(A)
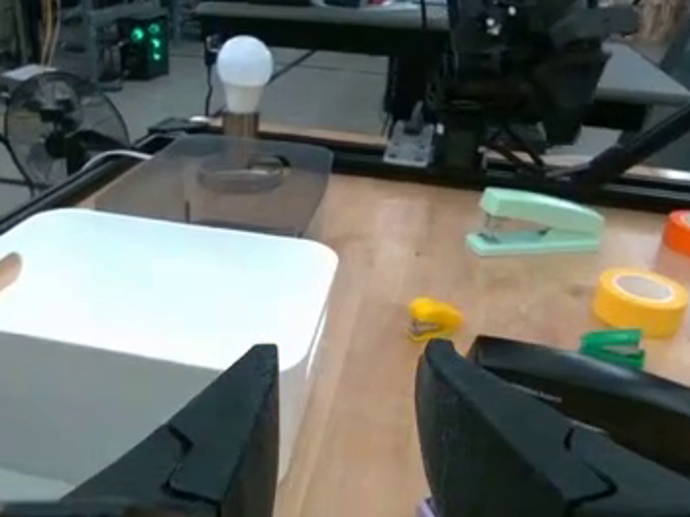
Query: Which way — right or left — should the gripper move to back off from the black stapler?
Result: left
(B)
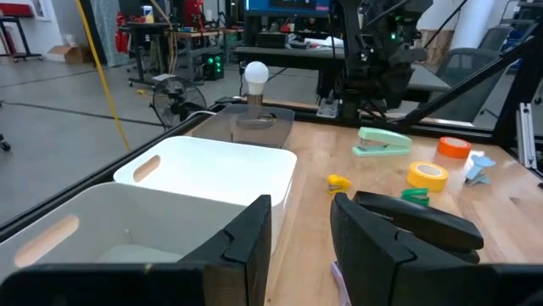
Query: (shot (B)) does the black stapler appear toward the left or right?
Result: right
